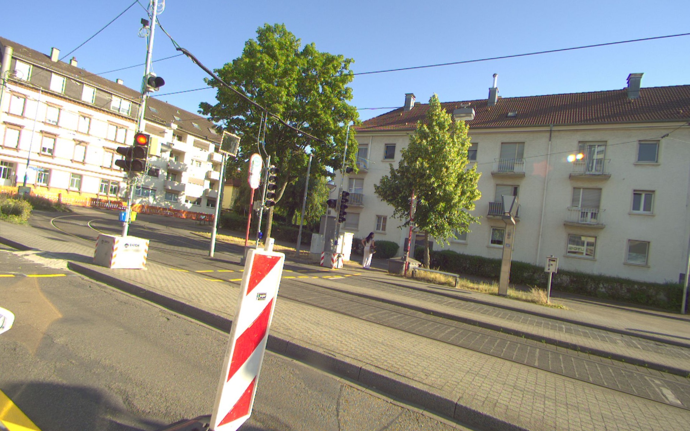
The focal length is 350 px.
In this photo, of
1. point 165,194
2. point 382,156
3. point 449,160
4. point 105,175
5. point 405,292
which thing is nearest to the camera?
point 405,292

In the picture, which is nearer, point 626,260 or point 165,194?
point 626,260

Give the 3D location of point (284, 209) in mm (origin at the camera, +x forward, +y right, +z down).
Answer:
(40208, -7070, -1721)

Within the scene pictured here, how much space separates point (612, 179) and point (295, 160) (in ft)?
62.9

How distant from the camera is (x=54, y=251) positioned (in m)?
8.22

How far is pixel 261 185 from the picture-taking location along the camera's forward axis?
39.9 feet

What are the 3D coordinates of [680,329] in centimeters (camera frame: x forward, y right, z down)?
(1166, 1100, 332)

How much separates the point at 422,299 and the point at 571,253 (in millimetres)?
21000

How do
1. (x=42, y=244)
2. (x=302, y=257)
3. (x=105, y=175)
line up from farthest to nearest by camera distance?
(x=105, y=175) → (x=302, y=257) → (x=42, y=244)

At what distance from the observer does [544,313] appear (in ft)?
34.6

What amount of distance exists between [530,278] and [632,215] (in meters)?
7.53

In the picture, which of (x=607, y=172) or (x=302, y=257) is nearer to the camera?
(x=302, y=257)

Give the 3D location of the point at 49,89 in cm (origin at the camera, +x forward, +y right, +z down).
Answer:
(3836, -3219, -1415)

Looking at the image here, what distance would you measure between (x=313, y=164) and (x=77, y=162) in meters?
36.6

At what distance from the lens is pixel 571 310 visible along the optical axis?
39.2 feet

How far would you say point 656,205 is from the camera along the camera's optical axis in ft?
67.4

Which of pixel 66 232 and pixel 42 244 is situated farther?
pixel 66 232

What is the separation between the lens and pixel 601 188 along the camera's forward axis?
21.9 metres

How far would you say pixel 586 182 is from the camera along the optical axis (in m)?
22.3

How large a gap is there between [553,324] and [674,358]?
282cm

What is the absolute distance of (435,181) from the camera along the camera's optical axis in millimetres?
13751

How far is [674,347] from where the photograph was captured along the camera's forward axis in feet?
28.8

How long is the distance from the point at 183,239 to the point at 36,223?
19.7 feet
